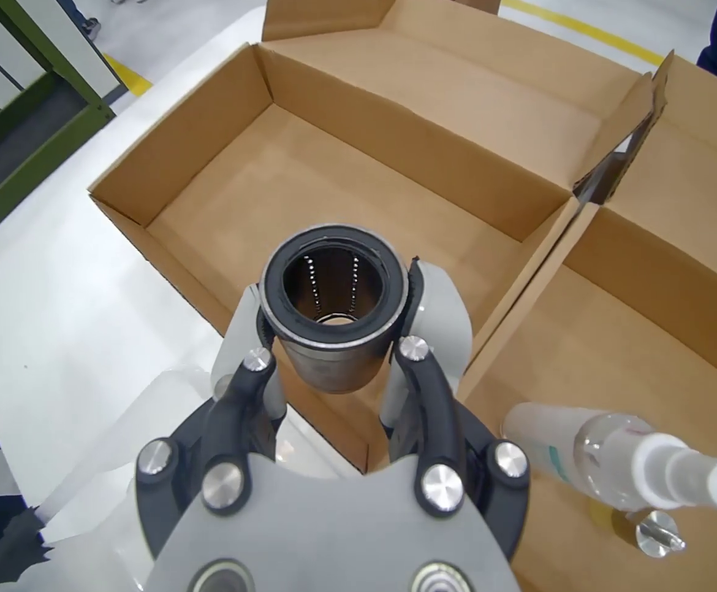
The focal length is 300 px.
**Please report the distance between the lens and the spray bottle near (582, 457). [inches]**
4.8 inches

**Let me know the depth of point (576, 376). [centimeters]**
21.1 centimeters

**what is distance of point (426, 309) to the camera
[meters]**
0.100 meters

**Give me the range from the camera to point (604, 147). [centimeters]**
18.8 centimeters

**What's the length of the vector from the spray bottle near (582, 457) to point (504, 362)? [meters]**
0.101 meters

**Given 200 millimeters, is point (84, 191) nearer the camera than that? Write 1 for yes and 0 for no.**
0

